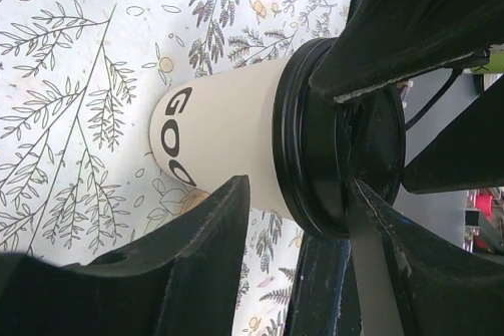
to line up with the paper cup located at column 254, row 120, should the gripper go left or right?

left

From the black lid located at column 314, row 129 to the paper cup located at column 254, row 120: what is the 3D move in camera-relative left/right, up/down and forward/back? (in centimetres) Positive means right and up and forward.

[-2.3, 0.4, 1.3]

